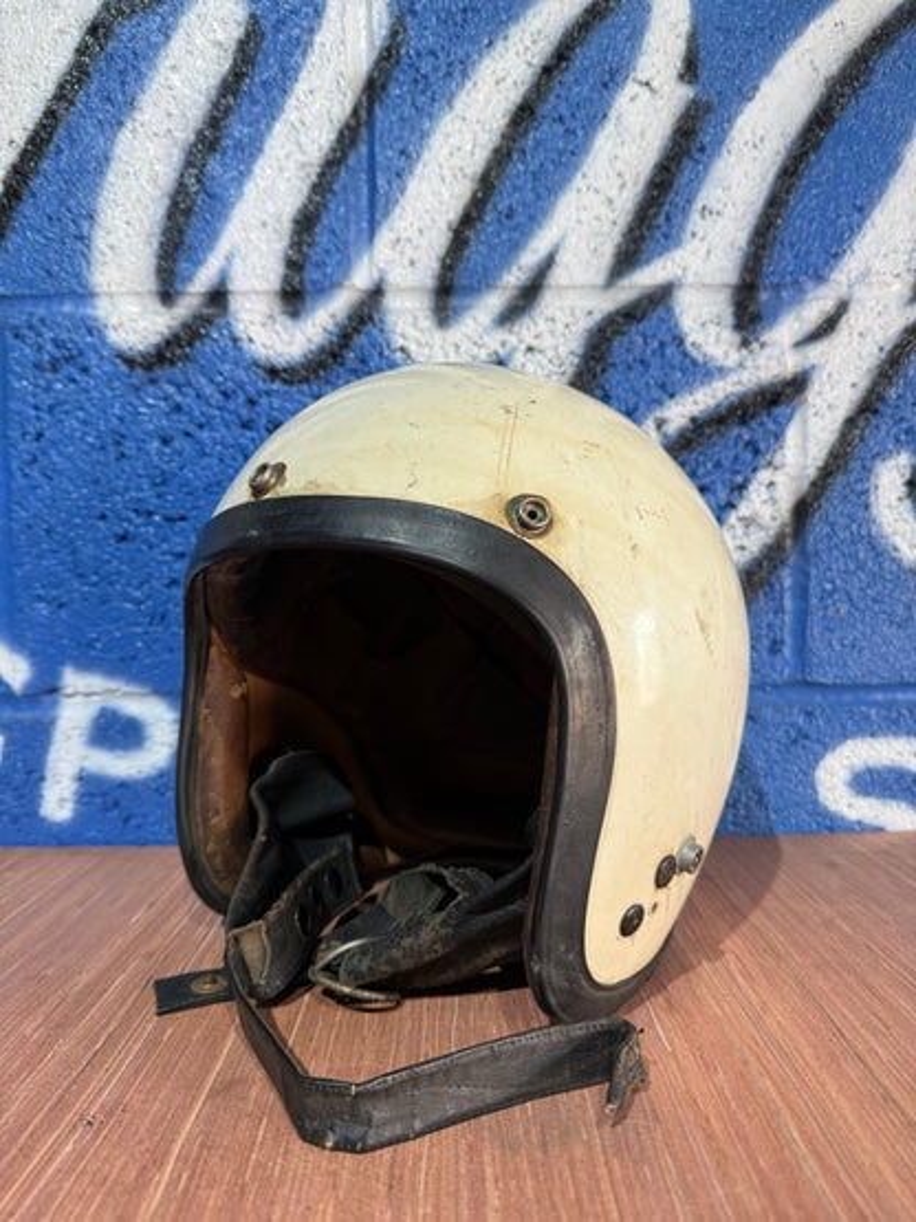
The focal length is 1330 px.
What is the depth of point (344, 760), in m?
0.723
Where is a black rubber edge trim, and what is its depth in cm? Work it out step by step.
Pixel: (573, 694)
Edge pixels: (291, 496), (648, 972)
Size in the image = sqrt((648 - 291)^2 + (972 - 496)^2) = 595 px
Actual size ≈ 23.4 cm
Depth = focal length * actual size / size in the image = 1330 * 23.4 / 595 = 52.3 cm
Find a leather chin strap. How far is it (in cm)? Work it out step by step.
Pixel: (377, 965)
Edge pixels: (245, 868), (619, 1115)
Size in the image = sqrt((619 - 245)^2 + (1115 - 868)^2) = 448 px
Actual size ≈ 19.5 cm
Depth = focal length * actual size / size in the image = 1330 * 19.5 / 448 = 57.9 cm
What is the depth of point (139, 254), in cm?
79.2
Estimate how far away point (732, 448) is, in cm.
80.4
